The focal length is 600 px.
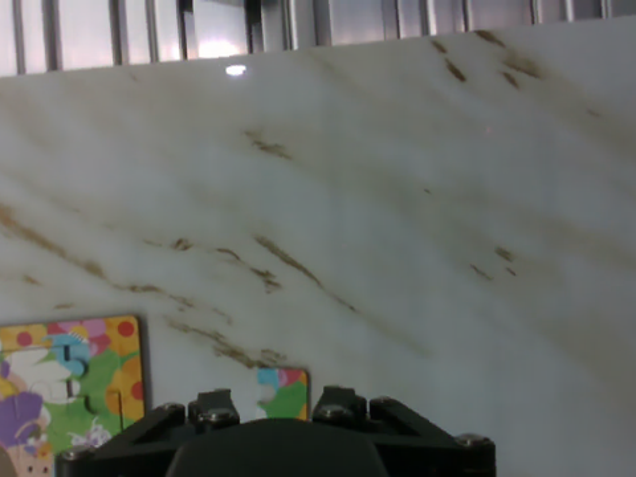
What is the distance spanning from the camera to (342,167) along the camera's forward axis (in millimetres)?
350

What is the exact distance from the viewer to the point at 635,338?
0.352 metres

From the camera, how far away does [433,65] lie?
1.154 feet

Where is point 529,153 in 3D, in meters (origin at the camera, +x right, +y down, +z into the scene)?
(0.121, -0.049, 0.352)

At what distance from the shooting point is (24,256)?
345 millimetres

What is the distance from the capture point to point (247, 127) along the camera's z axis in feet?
1.145

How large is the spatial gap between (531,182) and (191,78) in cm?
20.7

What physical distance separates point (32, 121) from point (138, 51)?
0.075 meters

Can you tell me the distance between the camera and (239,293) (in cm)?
34.7

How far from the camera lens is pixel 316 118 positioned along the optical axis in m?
0.350

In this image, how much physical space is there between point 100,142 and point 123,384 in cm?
14.2

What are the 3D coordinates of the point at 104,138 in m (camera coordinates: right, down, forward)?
(-0.126, -0.059, 0.347)

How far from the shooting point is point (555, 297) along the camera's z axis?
1.152ft

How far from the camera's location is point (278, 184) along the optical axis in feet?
1.145

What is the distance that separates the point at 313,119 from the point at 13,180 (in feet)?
0.592

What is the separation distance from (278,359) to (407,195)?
0.121 m

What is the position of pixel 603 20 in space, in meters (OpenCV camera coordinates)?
(0.164, -0.125, 0.354)

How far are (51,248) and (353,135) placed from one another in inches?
7.45
